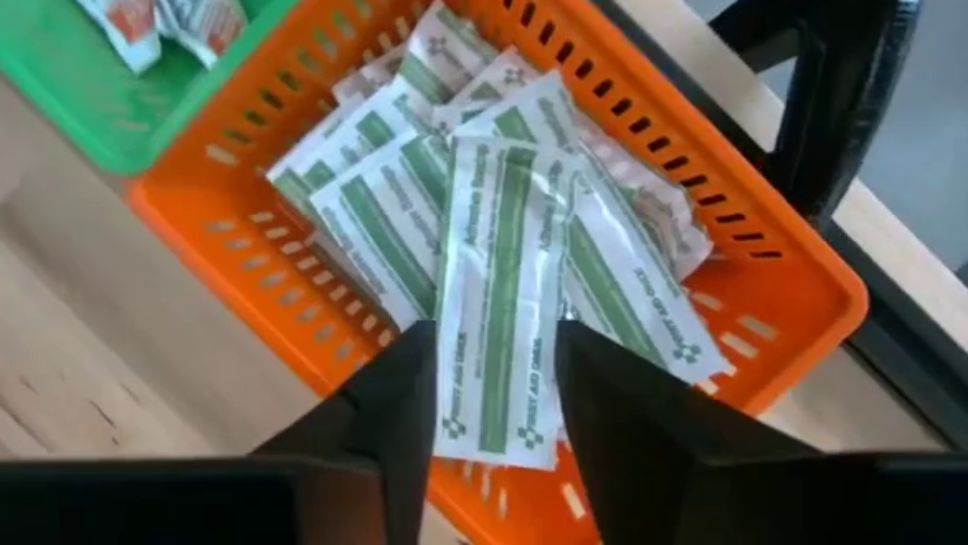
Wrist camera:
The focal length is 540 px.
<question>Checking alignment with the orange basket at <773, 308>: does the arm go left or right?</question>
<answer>Relative to the end effector, the orange basket at <773, 308> falls on the right.</answer>
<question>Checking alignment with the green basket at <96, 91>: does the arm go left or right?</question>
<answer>Relative to the end effector, the green basket at <96, 91> falls on the left.</answer>
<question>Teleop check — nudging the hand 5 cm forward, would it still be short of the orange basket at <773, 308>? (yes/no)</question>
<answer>No</answer>
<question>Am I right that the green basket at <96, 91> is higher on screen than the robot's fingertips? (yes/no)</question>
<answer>Yes.</answer>
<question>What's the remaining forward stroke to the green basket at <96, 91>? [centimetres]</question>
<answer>In the gripper's forward direction, the gap from the tips to the green basket at <96, 91> measures 5.5 cm.</answer>
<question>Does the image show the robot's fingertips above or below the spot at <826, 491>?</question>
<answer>In the image, the robot's fingertips are above the spot at <826, 491>.</answer>
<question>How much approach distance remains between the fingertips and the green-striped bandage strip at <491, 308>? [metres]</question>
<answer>The gripper's remaining advance to be level with the green-striped bandage strip at <491, 308> is 0.029 m.</answer>
